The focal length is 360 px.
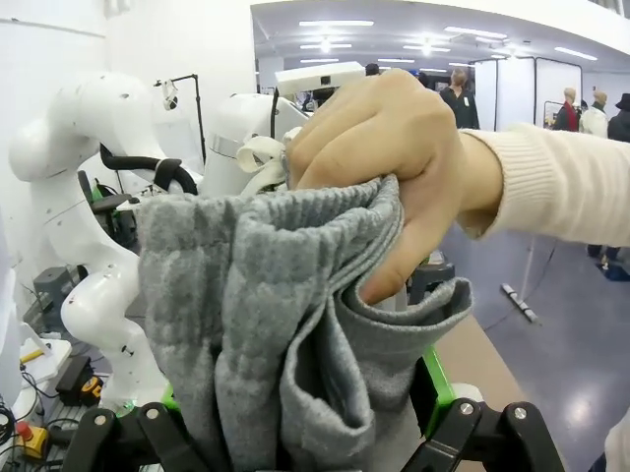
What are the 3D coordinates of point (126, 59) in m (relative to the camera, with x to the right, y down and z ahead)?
(-2.090, -2.095, 3.216)

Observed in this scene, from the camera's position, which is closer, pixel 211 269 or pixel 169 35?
pixel 211 269

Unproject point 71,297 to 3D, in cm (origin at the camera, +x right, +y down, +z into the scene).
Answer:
(-43.7, 9.1, 53.7)

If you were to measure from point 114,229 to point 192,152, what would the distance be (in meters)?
1.293

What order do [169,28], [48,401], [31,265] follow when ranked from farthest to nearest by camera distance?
[169,28] > [31,265] > [48,401]

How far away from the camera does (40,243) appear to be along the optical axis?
7.811 ft

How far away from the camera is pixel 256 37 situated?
16.015 ft

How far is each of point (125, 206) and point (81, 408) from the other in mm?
1713

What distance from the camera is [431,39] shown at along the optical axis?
511.4 cm

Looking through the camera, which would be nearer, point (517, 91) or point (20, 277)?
point (20, 277)

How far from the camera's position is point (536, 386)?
153.1cm

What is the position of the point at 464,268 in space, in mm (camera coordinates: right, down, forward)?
(1220, 177, 2739)

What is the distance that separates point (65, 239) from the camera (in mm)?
597

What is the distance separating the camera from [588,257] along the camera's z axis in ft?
8.699

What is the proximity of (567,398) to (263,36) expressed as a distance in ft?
18.908

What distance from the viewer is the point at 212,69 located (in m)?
3.418

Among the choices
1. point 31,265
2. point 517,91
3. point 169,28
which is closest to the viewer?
point 31,265

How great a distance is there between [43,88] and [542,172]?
344.5 cm

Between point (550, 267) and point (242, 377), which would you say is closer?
point (242, 377)

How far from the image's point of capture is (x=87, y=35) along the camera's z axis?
2.692 metres

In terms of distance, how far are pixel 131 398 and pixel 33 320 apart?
2.340 metres

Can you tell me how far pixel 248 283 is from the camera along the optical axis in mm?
75

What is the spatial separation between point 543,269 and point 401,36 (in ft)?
15.011
